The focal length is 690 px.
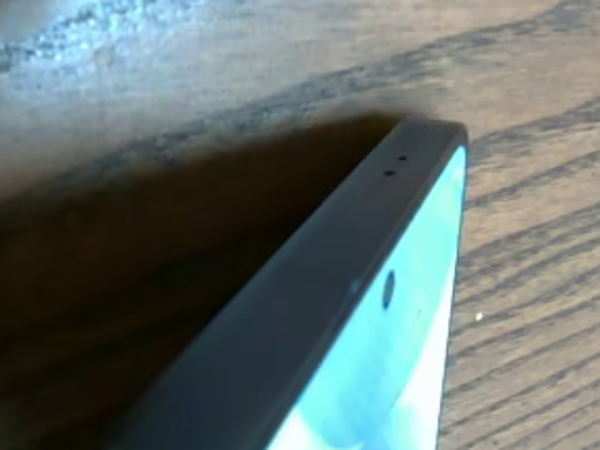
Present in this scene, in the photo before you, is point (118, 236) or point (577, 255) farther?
point (577, 255)

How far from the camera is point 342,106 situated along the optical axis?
8.5cm

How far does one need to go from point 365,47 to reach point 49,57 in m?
0.036

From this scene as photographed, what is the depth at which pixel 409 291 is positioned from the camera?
75mm

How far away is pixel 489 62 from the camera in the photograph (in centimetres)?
9.2

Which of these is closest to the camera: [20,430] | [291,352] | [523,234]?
[291,352]

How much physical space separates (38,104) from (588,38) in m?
0.075

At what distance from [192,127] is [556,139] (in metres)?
0.057

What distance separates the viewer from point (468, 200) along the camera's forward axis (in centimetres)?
10.0

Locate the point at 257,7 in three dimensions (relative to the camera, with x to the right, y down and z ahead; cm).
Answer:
(-0.4, -2.3, 7.6)

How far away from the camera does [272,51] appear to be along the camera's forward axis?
7.8 centimetres

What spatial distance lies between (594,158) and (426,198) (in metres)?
0.048

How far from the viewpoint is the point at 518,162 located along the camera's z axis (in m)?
0.102

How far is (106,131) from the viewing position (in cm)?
7.3

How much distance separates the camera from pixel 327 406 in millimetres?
61

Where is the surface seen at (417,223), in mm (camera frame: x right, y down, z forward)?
(13, 0, 75)

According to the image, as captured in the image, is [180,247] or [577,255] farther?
[577,255]

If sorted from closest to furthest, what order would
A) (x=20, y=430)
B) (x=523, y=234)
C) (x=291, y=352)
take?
(x=291, y=352) → (x=20, y=430) → (x=523, y=234)

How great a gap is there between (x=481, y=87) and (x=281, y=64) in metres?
0.030

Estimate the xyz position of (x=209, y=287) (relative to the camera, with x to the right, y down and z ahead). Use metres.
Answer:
(-0.011, 0.008, 0.086)

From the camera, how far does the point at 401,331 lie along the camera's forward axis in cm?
7.5

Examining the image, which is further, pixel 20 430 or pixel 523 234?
pixel 523 234
